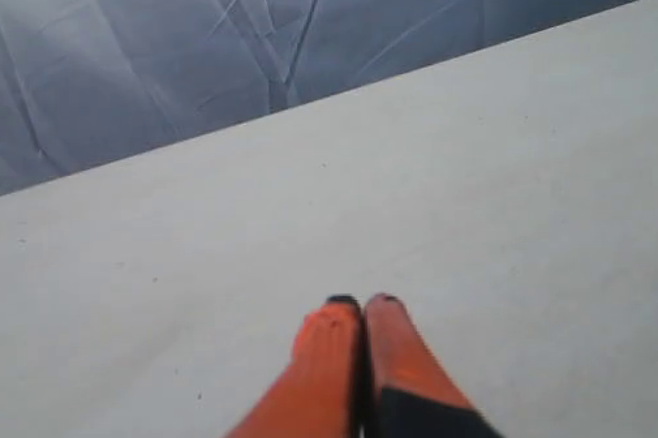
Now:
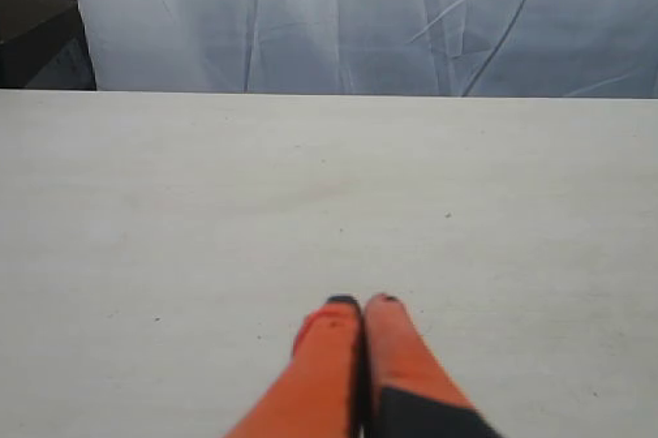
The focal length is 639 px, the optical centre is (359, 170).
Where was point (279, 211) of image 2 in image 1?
[116, 390]
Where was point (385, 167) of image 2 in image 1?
[224, 264]
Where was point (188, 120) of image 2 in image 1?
out of view
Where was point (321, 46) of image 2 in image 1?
[108, 70]
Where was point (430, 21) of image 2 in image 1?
[226, 6]
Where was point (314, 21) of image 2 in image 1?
[88, 46]
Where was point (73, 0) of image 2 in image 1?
out of view
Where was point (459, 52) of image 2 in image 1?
[271, 29]
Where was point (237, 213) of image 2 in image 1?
[67, 411]
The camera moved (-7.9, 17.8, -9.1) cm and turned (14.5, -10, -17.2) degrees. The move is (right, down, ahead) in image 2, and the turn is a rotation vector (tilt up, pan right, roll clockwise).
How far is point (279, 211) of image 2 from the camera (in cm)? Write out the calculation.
Same point in image 1: (116, 390)
Lens distortion: small
Without the rotation = (116, 390) rotated by (-14.5, 10, 17.2) degrees = (136, 495)
Disparity in y = 495 - 211 = 284 px
Pixels from centre = 495 - 170 = 325 px
Depth = (focal length * move down - pixels from centre * move ahead) / disparity = (639 * 17.8 - 325 * (-9.1)) / 284 = (11374.2 - (-2957.5)) / 284 = 14331.7 / 284 = 50.5 cm
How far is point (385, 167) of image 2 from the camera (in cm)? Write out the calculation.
Same point in image 1: (224, 264)
Lens distortion: small
Without the rotation = (224, 264) rotated by (-14.5, 10, 17.2) degrees = (284, 402)
Disparity in y = 402 - 167 = 235 px
Pixels from centre = 402 - 170 = 232 px
Depth = (focal length * move down - pixels from centre * move ahead) / disparity = (639 * 17.8 - 232 * (-9.1)) / 235 = (11374.2 - (-2111.2)) / 235 = 13485.4 / 235 = 57.4 cm
